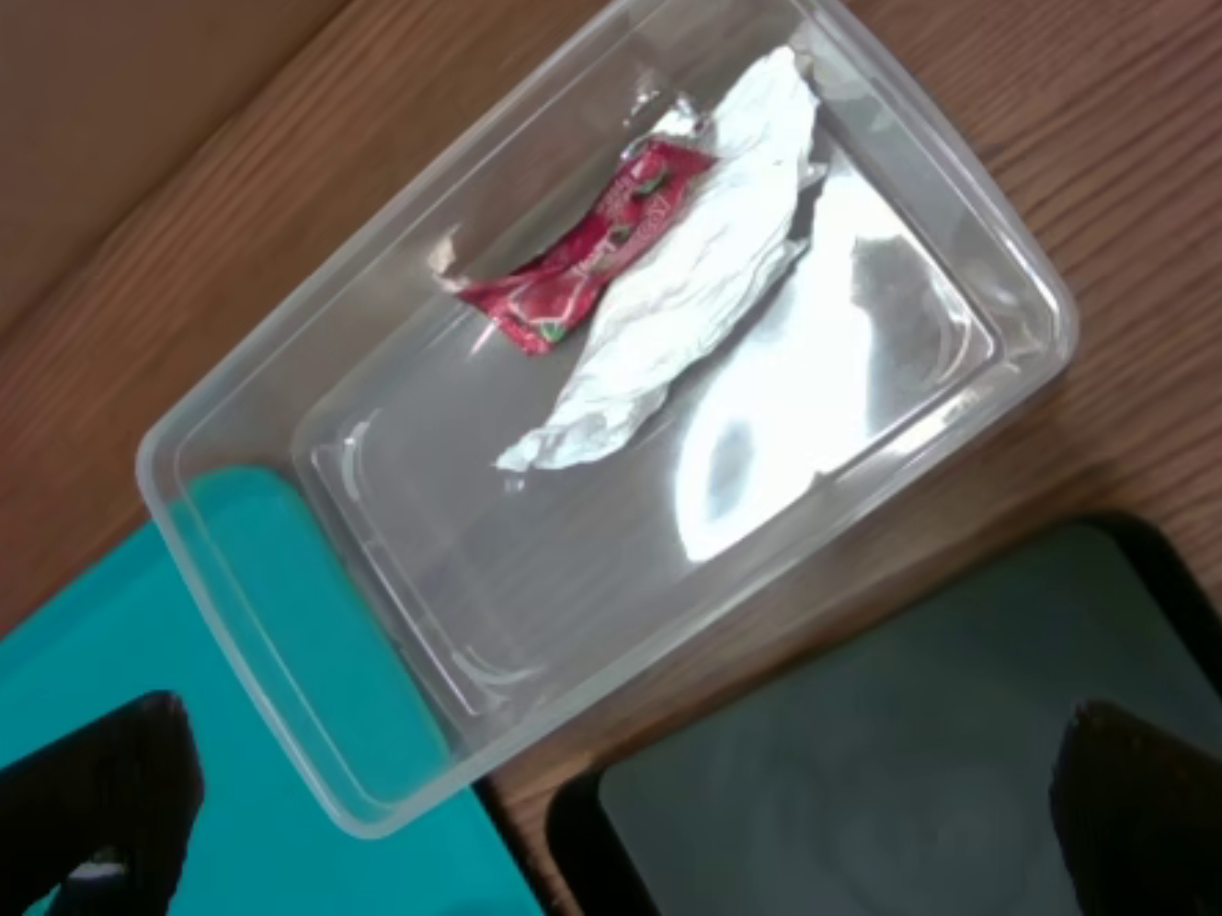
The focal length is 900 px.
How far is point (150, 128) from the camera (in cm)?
45.9
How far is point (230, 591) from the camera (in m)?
0.361
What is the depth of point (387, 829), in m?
0.360
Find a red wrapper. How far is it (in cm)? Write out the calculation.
Location: (539, 299)
Opposite edges: (497, 326), (706, 155)
Apparent size = √((706 - 497)² + (326 - 155)²) = 270 px
Actual size ≈ 11.6 cm
Depth = focal length · actual size / apparent size = 900 · 11.6 / 270 = 38.7 cm
